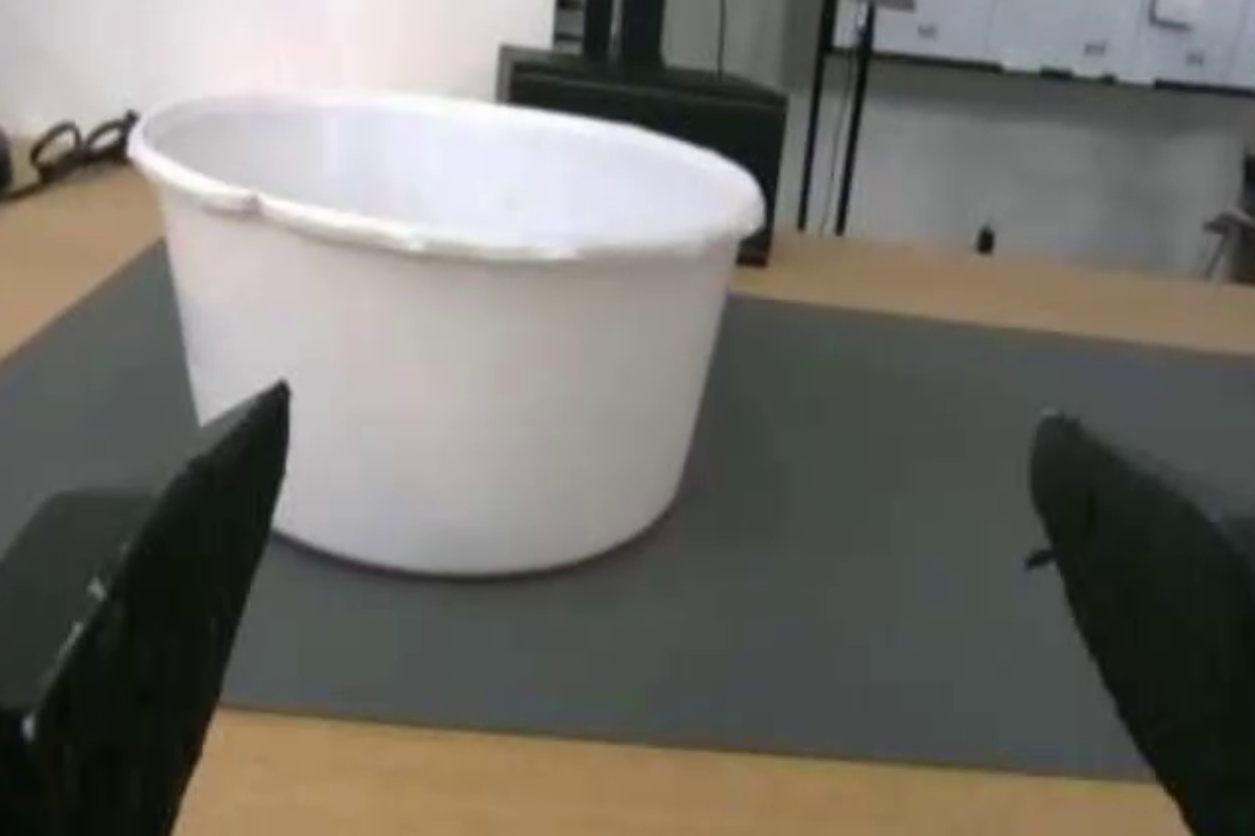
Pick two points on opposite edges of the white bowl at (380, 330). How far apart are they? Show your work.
True span ≈ 17.2 cm
Opposite edges: (179, 310), (707, 363)
Span in the image = √((707 - 179)² + (363 - 310)²) = 531 px
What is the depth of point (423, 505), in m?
0.294
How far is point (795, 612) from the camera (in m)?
0.322
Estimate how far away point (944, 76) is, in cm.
296.7
